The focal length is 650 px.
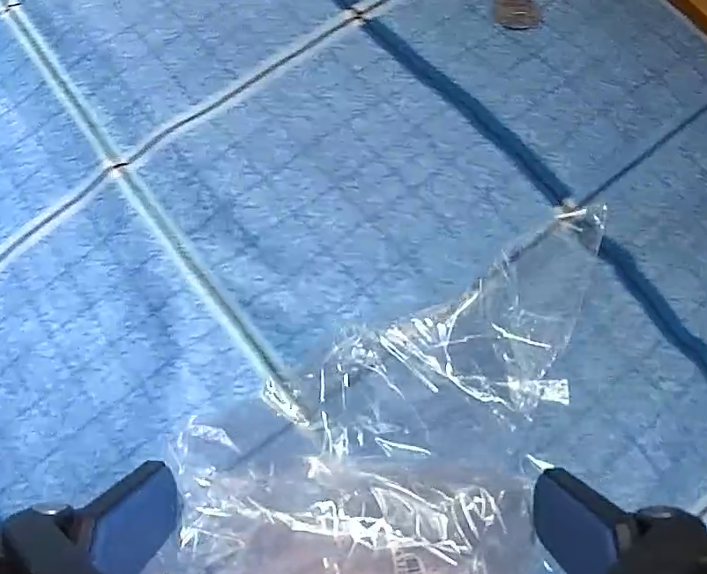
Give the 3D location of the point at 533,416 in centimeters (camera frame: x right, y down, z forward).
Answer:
(5.2, 3.7, 18.2)

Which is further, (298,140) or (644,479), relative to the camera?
(298,140)

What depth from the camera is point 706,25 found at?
231 mm

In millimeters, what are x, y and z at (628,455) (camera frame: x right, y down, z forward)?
(86, 52, 187)

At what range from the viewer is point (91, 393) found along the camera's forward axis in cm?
19.8

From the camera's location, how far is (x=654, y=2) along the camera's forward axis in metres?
0.234

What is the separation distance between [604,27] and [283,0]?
0.126 m

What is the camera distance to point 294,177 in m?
0.217

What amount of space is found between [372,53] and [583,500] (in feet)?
0.593

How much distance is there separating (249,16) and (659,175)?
0.164m

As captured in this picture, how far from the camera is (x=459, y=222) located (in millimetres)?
210

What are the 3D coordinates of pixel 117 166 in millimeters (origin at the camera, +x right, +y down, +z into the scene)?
(-84, -44, 222)

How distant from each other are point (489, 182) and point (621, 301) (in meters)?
0.059

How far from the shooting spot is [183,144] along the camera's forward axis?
0.730 feet

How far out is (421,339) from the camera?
0.188m

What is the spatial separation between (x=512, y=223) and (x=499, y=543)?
102mm

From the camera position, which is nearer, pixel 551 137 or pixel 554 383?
pixel 554 383

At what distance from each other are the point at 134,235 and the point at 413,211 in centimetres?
9.4

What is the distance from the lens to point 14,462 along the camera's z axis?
19.2 cm

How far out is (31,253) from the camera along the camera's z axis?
0.699 feet

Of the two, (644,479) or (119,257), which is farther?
(119,257)
